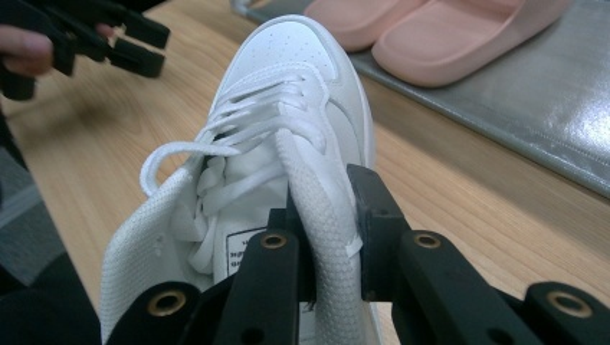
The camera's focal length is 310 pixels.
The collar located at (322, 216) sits 7.8 centimeters from the camera.
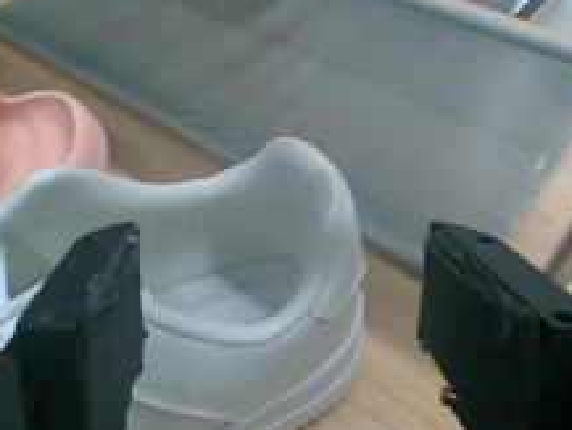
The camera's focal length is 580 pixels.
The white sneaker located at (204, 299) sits 24.1 centimeters from the camera.
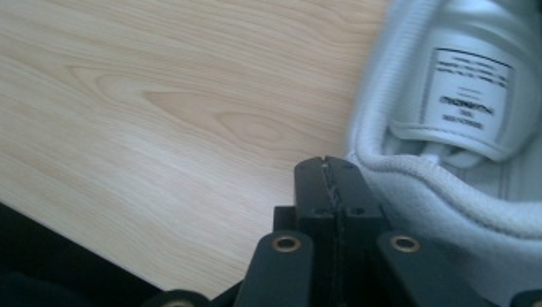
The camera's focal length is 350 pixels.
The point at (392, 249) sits 6.8 centimeters from the camera.
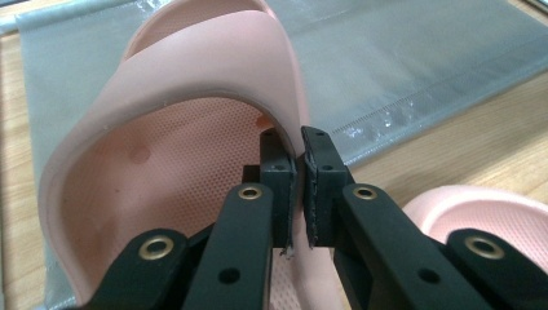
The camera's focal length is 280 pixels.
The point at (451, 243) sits 6.0 centimeters from the camera.
